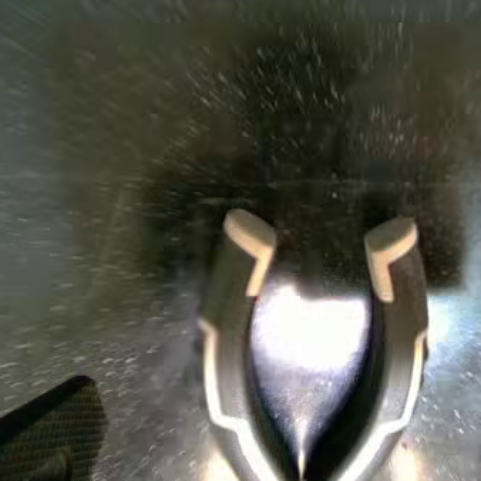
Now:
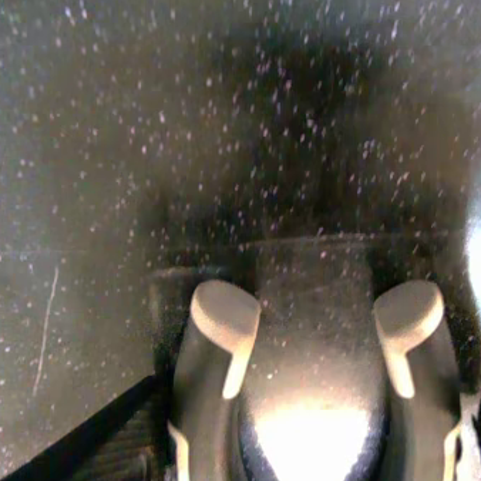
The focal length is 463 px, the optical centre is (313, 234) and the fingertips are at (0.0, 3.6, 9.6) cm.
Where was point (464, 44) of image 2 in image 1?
[450, 42]
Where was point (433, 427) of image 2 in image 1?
[406, 325]
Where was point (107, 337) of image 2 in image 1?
[156, 252]
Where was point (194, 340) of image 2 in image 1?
[224, 253]
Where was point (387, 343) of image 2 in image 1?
[373, 257]
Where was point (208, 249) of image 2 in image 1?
[245, 184]
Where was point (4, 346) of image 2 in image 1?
[73, 254]
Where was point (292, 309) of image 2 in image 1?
[307, 238]
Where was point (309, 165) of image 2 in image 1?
[329, 123]
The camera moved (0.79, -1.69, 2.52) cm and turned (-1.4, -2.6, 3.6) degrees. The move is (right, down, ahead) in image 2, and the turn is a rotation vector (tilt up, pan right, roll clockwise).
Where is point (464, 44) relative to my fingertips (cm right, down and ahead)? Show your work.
In image 1: (450, 42)
Lens distortion: small
Corrected for the turn = (450, 42) rotated by (1.4, 2.6, -3.6) degrees = (462, 17)
Shift in y = 17 − 44 = -27 px
Pixels from centre = 17 − 234 = -217 px
Depth = (focal length × move down − pixels from centre × move ahead) ÷ shift = (463 × (-1.69) − (-217) × 2.52) ÷ (-27) = (-782.47 − (-546.84)) ÷ (-27) = -235.63 ÷ (-27) = 8.7 cm
Right of the camera = (x − centre x) × depth ÷ focal length = (464 − 313) × 8.7 ÷ 463 = 2.8 cm
Down from the camera = (y − centre y) × depth ÷ focal length = (44 − 234) × 8.7 ÷ 463 = -3.6 cm
From the fingertips = (right, down, depth) − fingertips = (2.8, -3.6, 8.7) − (0.0, 3.6, 9.6) = (2.8, -7.2, -0.9) cm
Is that point where the fingertips would close? no
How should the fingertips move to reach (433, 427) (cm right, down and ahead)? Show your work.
In image 1: (406, 325)
Lens distortion: small
Corrected for the turn = (406, 325) rotated by (1.4, 2.6, -3.6) degrees = (433, 307)
Shift in y = 307 − 427 = -120 px
Pixels from centre = 307 − 234 = 73 px
Depth = (focal length × move down − pixels from centre × move ahead) ÷ shift = (463 × (-1.69) − 73 × 2.52) ÷ (-120) = (-782.47 − 183.96) ÷ (-120) = -966.43 ÷ (-120) = 8.1 cm
Right of the camera = (x − centre x) × depth ÷ focal length = (433 − 313) × 8.1 ÷ 463 = 2.1 cm
Down from the camera = (y − centre y) × depth ÷ focal length = (427 − 234) × 8.1 ÷ 463 = 3.4 cm
From the fingertips = (right, down, depth) − fingertips = (2.1, 3.4, 8.1) − (0.0, 3.6, 9.6) = (2.1, -0.2, -1.5) cm
Is that point where the fingertips would close? maybe
